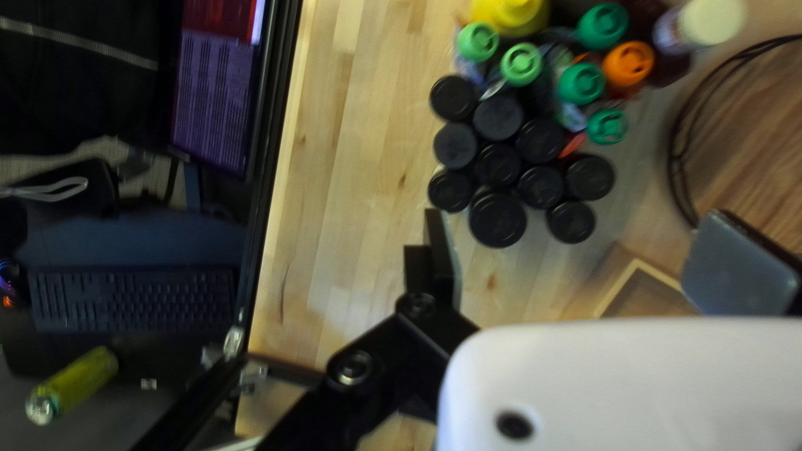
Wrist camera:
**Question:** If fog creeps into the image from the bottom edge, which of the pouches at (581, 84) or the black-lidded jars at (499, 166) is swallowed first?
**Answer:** The black-lidded jars.

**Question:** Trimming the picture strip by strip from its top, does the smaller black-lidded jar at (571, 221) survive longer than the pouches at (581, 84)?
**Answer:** Yes.

